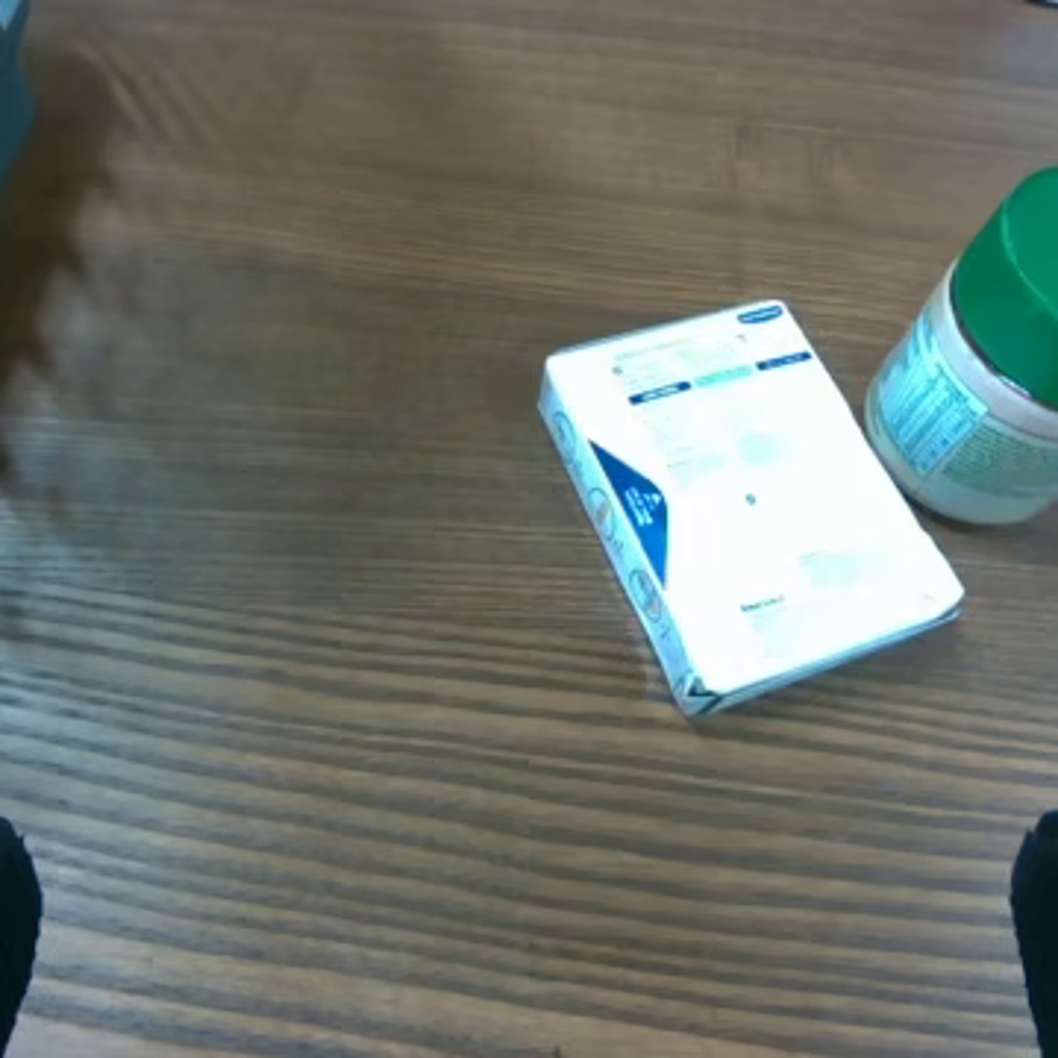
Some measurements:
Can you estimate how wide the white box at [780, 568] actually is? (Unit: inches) It measures about 3.1in.
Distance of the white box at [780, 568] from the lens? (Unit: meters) 0.249m or so.
